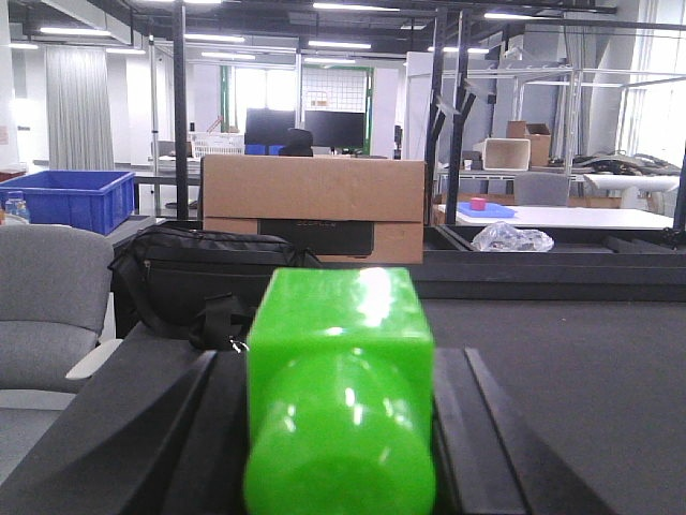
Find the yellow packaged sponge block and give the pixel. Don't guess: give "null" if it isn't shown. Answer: null
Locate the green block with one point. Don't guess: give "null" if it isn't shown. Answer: [341, 430]
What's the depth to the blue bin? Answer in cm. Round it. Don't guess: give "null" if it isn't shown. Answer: 155
